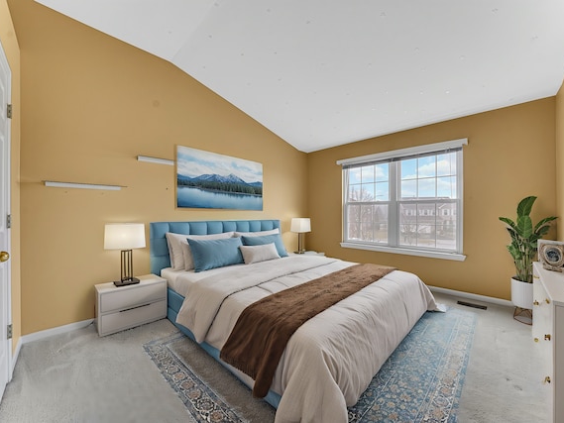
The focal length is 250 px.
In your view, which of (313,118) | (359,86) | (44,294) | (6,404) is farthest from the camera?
(313,118)

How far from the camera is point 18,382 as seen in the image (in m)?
1.88

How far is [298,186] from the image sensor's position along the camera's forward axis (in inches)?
204

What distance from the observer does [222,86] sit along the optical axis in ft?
11.9

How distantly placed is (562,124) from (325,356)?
3439 millimetres

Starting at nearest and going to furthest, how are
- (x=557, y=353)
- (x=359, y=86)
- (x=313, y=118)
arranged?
1. (x=557, y=353)
2. (x=359, y=86)
3. (x=313, y=118)

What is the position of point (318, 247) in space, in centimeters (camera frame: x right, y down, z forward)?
(77, 73, 520)

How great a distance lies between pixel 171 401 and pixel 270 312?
83cm

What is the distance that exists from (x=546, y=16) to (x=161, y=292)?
169 inches

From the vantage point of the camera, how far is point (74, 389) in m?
1.81

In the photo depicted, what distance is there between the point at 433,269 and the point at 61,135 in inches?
190

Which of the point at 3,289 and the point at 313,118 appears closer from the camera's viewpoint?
the point at 3,289

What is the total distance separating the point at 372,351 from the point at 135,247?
94.5 inches

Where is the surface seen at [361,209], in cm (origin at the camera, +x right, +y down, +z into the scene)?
(145, -4, 457)

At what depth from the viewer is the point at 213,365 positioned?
2037mm

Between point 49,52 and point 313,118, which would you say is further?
point 313,118

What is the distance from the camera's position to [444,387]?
172cm

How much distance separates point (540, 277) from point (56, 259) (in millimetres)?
4042

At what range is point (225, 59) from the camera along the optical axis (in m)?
3.08

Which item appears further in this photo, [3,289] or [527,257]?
[527,257]

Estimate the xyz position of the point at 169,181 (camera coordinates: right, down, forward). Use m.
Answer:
(-1.44, -0.38, 3.34)

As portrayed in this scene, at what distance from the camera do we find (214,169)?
12.3ft

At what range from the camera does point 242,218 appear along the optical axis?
414 cm
